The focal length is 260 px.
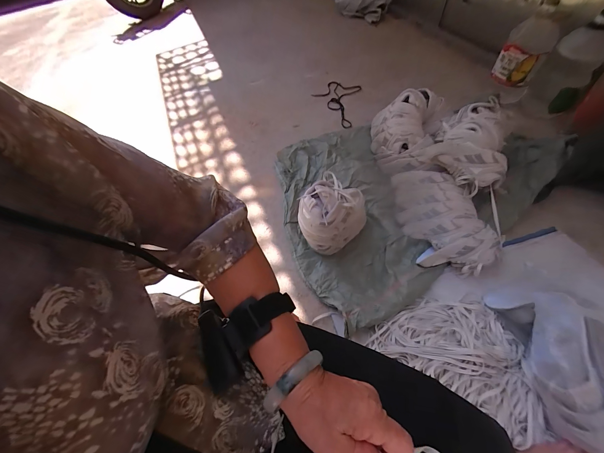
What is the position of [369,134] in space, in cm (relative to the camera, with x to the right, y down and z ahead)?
(28.1, -37.9, 109.0)

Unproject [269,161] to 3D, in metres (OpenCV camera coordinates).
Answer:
(-0.135, -0.271, 1.105)

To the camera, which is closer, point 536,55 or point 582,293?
point 582,293

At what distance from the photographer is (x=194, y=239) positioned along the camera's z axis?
9.67 inches

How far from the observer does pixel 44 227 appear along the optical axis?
0.14 m

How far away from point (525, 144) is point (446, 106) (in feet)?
1.52

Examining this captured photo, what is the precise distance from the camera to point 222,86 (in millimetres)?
1461

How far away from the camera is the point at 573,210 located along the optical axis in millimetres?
825

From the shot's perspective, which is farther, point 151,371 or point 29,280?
point 151,371

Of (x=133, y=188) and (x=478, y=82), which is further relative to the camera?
(x=478, y=82)

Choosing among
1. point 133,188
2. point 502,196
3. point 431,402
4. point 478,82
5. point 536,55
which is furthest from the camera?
point 478,82

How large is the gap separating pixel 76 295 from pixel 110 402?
64 millimetres

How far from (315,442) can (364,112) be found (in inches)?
49.21

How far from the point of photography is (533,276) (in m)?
0.64

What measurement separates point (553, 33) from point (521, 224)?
715mm

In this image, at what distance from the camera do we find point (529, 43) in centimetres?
98.6

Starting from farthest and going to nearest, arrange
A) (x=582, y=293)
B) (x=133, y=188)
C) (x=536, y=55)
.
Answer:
1. (x=536, y=55)
2. (x=582, y=293)
3. (x=133, y=188)

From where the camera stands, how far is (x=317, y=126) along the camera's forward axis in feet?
4.00

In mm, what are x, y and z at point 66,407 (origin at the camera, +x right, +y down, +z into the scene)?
(-121, 93, 136)

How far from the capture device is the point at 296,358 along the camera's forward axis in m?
0.23

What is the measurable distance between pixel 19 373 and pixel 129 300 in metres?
0.06

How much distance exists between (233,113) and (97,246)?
1.35 metres

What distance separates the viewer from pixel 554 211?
2.744ft
